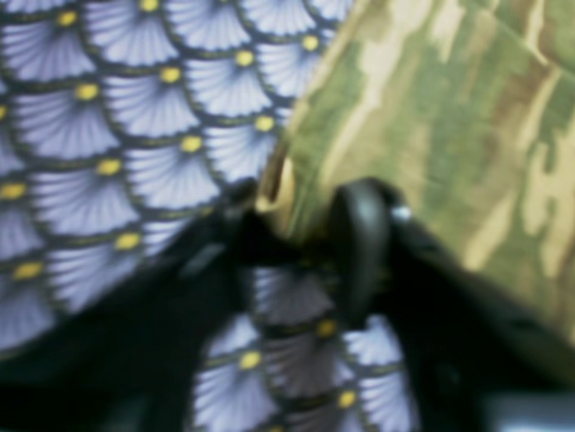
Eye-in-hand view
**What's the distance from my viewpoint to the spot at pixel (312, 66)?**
The spot at pixel (312, 66) sits about 13.1 cm away.

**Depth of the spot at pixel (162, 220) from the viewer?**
Somewhere near 11.5 cm.

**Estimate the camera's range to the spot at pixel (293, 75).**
I'd estimate 13.0 cm.

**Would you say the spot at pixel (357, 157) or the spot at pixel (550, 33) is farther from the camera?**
The spot at pixel (550, 33), it's more distant.

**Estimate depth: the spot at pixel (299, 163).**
About 12.2 cm.

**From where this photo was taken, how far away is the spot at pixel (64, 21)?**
Approximately 11.8 cm.

